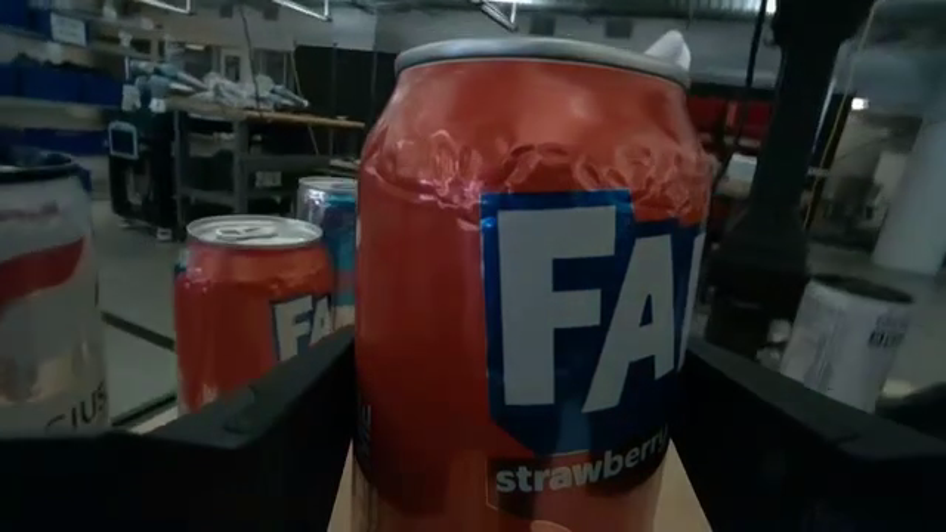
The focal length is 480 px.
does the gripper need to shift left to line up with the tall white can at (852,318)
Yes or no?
No
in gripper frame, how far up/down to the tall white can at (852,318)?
Down 7.2 cm
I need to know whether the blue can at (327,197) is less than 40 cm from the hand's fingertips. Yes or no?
Yes
